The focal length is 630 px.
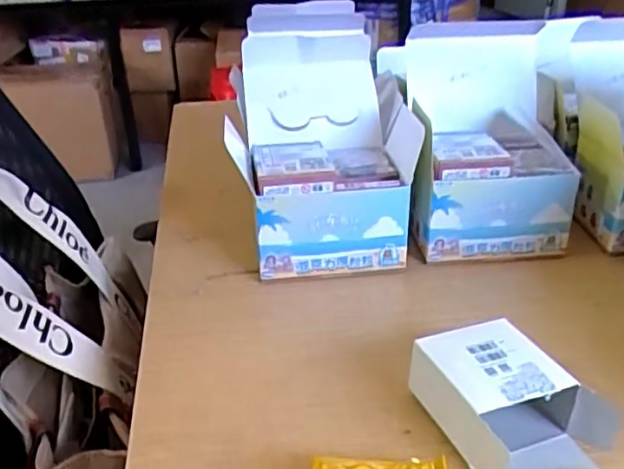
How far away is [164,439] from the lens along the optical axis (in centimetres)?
41.5

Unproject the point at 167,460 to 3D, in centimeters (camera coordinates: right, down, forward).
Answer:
(-9.1, 14.3, 39.9)

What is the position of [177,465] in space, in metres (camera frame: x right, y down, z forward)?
(-0.084, 0.145, 0.396)

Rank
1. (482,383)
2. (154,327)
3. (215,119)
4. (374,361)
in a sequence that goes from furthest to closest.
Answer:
(215,119), (154,327), (374,361), (482,383)

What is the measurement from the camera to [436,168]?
0.564 meters

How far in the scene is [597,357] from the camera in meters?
0.495

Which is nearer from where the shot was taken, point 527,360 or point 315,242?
point 527,360

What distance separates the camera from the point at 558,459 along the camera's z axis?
395 millimetres

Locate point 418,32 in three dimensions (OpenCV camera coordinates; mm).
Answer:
(108, -205, 643)

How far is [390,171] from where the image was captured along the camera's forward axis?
593 millimetres

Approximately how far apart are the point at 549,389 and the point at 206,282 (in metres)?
0.320

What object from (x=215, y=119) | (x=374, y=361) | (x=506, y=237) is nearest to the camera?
(x=374, y=361)

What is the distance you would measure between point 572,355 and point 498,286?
10.9 centimetres

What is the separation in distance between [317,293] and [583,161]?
0.325m

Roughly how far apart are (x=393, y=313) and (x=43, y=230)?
331 mm

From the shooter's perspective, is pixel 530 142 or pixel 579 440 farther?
pixel 530 142

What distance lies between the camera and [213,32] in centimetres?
219.3

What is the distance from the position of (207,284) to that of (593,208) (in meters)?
0.396

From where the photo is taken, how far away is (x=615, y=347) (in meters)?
0.499

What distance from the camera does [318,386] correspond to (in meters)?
0.460

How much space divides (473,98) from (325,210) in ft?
0.814

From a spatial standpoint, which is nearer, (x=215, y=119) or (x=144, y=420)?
(x=144, y=420)

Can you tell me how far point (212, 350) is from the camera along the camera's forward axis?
0.503m
